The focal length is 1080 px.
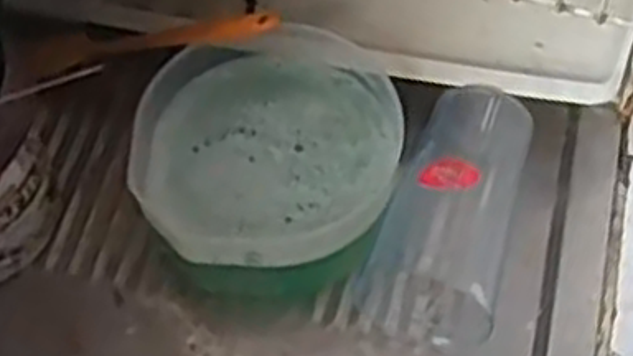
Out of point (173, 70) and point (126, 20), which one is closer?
point (173, 70)

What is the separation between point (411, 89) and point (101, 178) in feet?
0.638

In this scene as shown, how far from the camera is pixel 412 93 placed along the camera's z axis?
25.52 inches

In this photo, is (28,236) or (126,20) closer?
(28,236)

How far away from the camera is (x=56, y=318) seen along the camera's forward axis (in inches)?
24.23

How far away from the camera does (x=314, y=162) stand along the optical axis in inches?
23.94

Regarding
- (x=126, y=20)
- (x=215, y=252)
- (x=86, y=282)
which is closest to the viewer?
(x=215, y=252)

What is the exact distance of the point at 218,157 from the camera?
0.610 meters

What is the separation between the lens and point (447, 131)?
638 mm

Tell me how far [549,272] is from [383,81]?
145 millimetres

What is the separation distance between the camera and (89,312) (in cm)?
61.7

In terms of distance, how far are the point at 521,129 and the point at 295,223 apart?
143 millimetres

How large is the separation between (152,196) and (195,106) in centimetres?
7.0

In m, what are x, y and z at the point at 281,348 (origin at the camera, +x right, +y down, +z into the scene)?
(-0.020, 0.095, 0.599)

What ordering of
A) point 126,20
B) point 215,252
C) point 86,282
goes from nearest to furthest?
point 215,252, point 86,282, point 126,20

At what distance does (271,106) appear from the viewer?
0.630 metres

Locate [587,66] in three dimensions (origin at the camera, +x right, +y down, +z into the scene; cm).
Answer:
(16.3, -6.7, 63.6)

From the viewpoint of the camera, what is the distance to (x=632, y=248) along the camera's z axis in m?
0.601

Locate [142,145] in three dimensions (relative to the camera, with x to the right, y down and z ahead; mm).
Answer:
(-95, -17, 600)

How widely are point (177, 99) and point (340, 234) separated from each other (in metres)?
0.126

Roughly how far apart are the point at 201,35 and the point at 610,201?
0.829 ft

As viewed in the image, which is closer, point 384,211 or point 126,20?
point 384,211

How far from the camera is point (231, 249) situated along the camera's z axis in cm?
56.8
